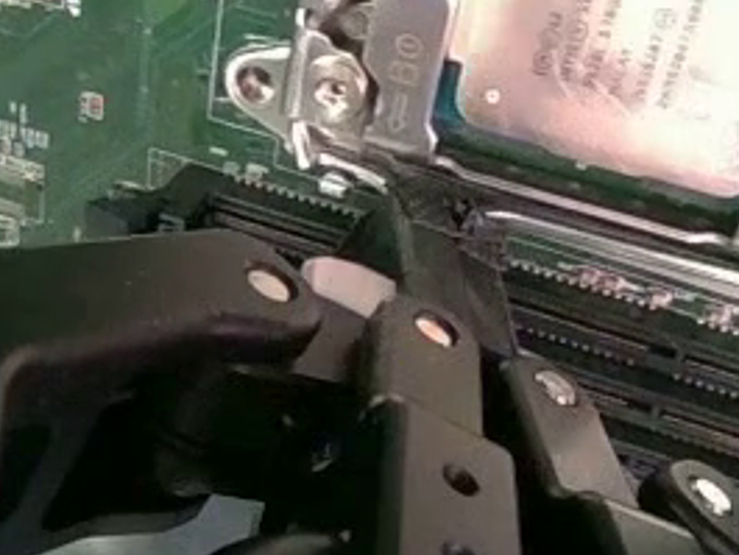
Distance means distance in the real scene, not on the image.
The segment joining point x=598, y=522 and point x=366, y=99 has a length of 7 centimetres.
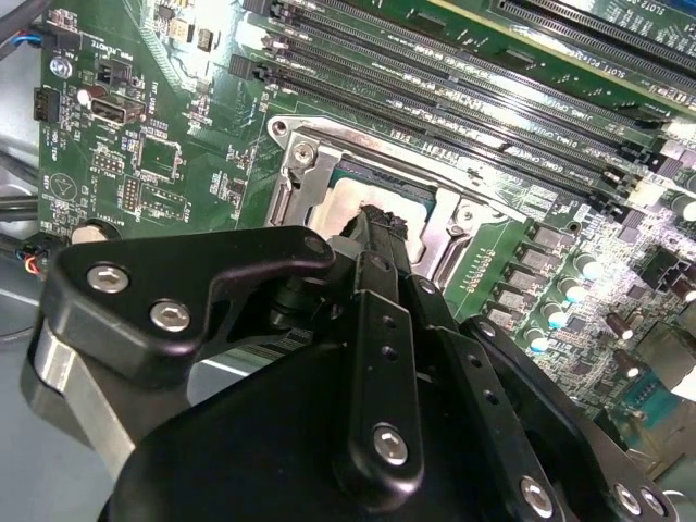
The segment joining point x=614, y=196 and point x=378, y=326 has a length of 12 centimetres.
